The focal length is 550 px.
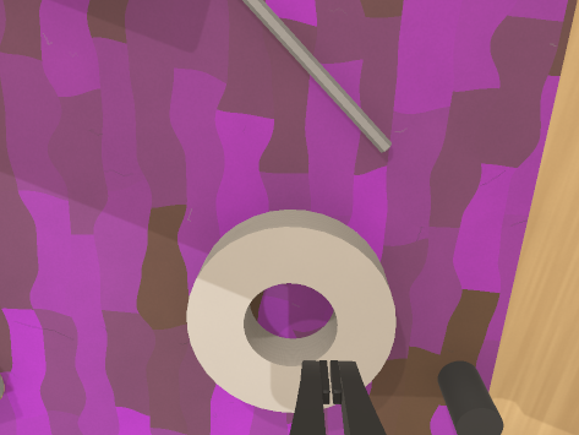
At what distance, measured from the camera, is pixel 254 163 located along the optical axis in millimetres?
187

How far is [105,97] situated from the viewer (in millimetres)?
182

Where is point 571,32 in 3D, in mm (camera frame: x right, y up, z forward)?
(86, 56, 172)

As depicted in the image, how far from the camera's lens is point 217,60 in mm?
177

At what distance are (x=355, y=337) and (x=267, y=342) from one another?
0.113ft

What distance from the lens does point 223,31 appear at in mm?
175

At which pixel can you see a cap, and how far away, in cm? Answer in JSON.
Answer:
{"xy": [469, 404], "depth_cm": 18.3}

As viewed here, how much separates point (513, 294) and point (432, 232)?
39 mm

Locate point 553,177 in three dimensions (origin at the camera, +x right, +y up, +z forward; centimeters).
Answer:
(8.9, 1.3, 18.5)

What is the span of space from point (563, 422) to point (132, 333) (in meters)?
0.174

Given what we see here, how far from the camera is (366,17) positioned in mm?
172

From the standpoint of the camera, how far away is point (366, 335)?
18.4 cm

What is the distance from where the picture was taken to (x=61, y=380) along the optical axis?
21.7 cm

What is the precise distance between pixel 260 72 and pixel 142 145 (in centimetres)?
4.7

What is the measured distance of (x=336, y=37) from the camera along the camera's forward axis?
17.4 cm
